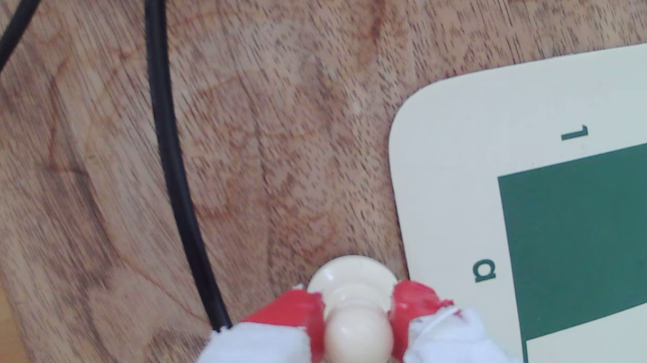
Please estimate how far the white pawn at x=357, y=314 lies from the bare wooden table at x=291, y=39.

The vector from the white pawn at x=357, y=314 to the bare wooden table at x=291, y=39 has a length of 2.2 inches.

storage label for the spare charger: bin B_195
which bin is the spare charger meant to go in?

the spare charger goes in bin B_195.

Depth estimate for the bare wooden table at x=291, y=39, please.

The bare wooden table at x=291, y=39 is at a depth of 5.0 inches.

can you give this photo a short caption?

gripper at a chess piece beside a board

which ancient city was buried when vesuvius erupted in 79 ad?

pompeii

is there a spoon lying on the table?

no, there isn't

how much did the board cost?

can't tell that from a photo

